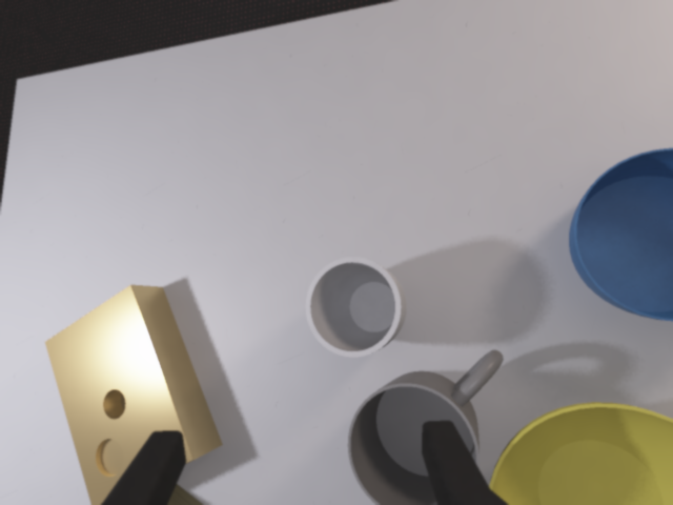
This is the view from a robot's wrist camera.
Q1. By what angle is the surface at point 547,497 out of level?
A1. 0°

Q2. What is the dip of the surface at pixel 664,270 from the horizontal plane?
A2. 0°

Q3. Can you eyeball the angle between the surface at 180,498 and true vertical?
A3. 0°

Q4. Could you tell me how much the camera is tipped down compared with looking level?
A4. 70°

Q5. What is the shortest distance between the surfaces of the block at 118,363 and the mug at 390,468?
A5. 14.2 cm

